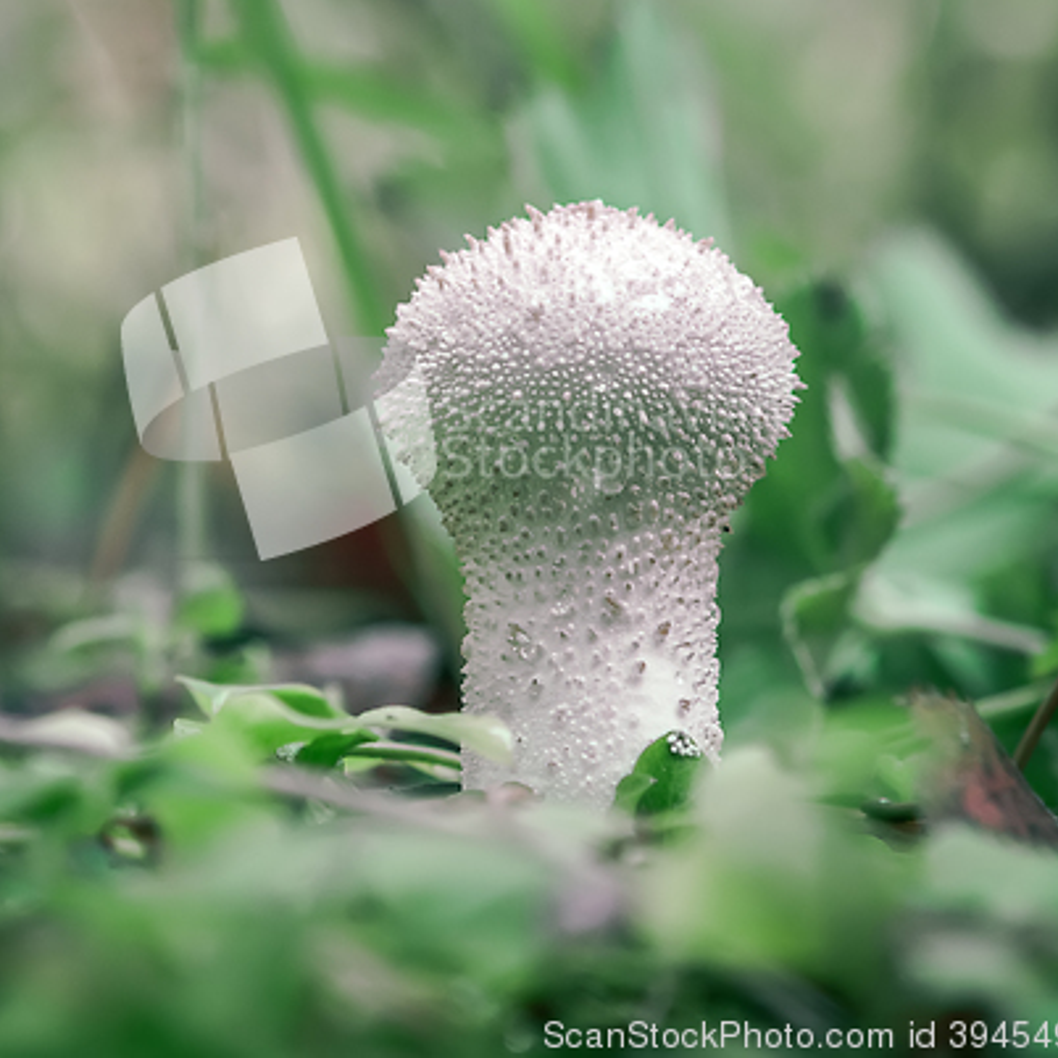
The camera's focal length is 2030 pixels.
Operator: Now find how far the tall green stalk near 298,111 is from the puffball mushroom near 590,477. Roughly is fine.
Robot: 10 cm
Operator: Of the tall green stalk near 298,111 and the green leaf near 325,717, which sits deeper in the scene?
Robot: the tall green stalk
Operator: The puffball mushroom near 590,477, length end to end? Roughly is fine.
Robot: 5 cm
